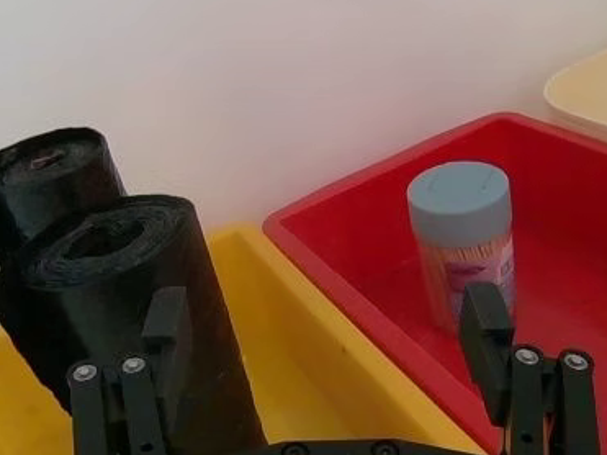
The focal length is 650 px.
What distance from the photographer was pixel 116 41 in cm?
35.2

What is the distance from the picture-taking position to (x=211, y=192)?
40.6 centimetres

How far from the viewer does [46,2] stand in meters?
0.33

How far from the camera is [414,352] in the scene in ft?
0.85

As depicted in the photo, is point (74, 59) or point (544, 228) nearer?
point (74, 59)

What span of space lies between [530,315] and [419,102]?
0.17 meters

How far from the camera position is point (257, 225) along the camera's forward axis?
428 mm

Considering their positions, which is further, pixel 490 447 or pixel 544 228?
pixel 544 228

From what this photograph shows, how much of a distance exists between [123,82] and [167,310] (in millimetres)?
235

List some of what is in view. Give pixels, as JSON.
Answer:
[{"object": "garbage bag", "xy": [103, 295]}]

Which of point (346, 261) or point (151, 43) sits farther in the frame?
point (346, 261)

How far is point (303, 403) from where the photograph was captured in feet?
1.13

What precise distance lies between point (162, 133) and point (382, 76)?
0.502 feet

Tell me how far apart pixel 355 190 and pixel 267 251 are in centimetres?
7.4

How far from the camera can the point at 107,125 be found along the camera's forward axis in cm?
36.5

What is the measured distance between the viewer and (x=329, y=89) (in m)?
0.42

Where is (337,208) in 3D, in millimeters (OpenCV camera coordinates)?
(21, -11, 390)

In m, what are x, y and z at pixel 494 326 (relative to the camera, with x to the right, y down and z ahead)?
(0.045, 0.023, 0.152)
